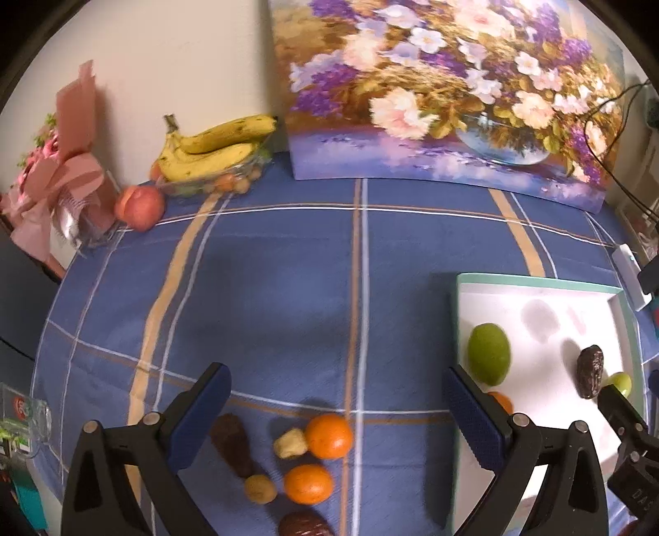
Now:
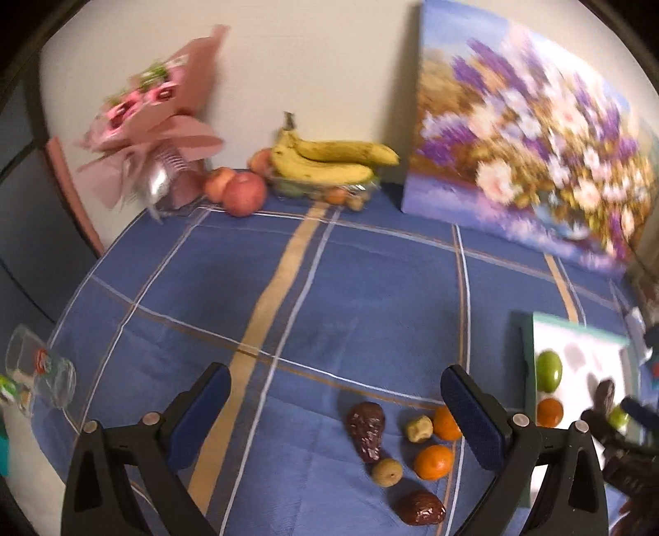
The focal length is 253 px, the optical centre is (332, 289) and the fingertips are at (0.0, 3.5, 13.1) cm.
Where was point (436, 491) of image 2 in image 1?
[327, 512]
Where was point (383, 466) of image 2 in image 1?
[248, 484]
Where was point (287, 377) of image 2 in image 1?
[171, 389]
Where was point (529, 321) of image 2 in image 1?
[455, 286]
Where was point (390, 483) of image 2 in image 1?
[261, 501]
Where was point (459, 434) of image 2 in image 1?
[349, 448]
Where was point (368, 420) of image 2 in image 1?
[225, 434]
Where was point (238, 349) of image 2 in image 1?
[137, 366]
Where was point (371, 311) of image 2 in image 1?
[250, 307]
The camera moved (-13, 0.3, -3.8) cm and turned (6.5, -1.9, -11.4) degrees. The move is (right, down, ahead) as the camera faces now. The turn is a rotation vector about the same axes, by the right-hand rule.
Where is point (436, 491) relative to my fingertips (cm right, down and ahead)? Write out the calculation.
In image 1: (327, 512)
Lens distortion: too large to triangulate
Depth by eye ≈ 16.1 cm
Right of the camera ≈ 9.5 cm
Down from the camera ≈ 18.4 cm
From the fingertips = (right, down, depth) - fingertips = (9.5, 18.4, 16.1) - (0.0, 3.5, 13.1) = (9.5, 14.9, 3.0) cm
If I closed now, would that point be between the fingertips? no
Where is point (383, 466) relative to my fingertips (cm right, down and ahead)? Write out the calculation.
In image 1: (248, 484)
Lens distortion: too large to triangulate
Depth by eye ≈ 16.7 cm
Right of the camera ≈ 4.1 cm
Down from the camera ≈ 14.5 cm
From the fingertips = (right, down, depth) - fingertips = (4.1, 14.5, 16.7) - (0.0, 3.5, 13.1) = (4.1, 11.0, 3.6) cm
If I closed now, would that point be between the fingertips? no
